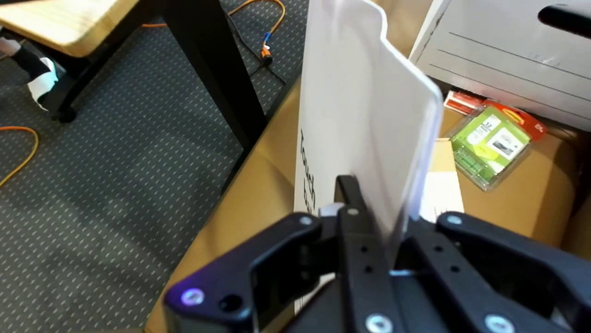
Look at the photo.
> How much is the distance from the wooden tabletop located at (79, 27) to the spot at pixel (159, 130)?
85.9 cm
> What depth does the camera see the wooden tabletop located at (79, 27) at?
34.7 cm.
> Judging from the image, how far is the paper located at (351, 106) from the green package located at (491, 143)?
Looks like 43.0 cm.
> What's the camera depth reading for the green package located at (491, 143)?
49.2 cm.
> Between the spot at pixel (159, 130) and the paper located at (351, 106), which is at greater depth?
The spot at pixel (159, 130) is more distant.
> Depth of the spot at pixel (575, 280) from the viewer?
Approximately 9.2 cm.
